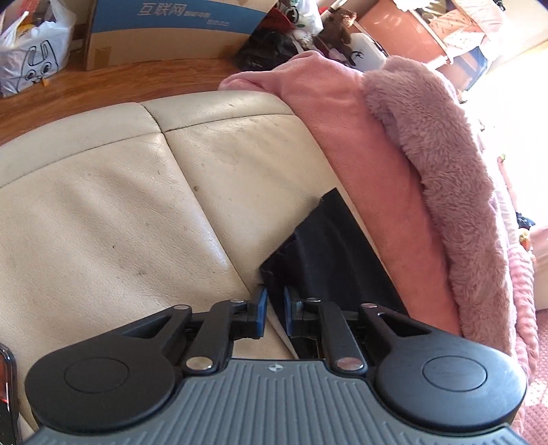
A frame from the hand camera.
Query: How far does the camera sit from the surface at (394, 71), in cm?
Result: 25.8
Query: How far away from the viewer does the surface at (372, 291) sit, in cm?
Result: 18.9
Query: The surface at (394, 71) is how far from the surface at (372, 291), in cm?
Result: 27.2
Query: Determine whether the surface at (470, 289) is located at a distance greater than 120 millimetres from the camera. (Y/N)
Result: Y
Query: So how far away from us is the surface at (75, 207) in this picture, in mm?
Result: 114
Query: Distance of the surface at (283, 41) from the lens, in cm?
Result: 85.0
